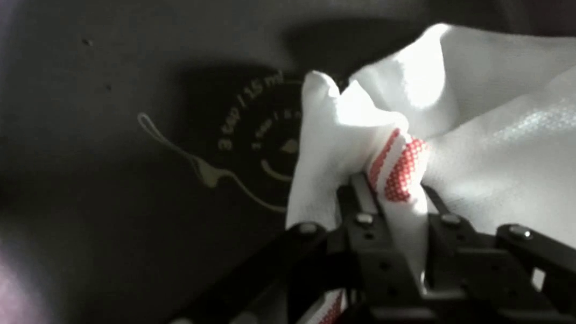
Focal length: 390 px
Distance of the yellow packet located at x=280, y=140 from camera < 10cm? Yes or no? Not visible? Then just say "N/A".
N/A

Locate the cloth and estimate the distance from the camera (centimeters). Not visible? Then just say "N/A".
x=530, y=136, 17.1cm

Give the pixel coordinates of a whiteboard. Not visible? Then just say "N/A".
N/A

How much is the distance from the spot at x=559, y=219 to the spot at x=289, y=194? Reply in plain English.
The actual distance between the spot at x=559, y=219 and the spot at x=289, y=194 is close to 12.2cm.

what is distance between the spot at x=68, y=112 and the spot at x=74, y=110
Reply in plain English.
The segment joining the spot at x=68, y=112 and the spot at x=74, y=110 has a length of 0.3cm.

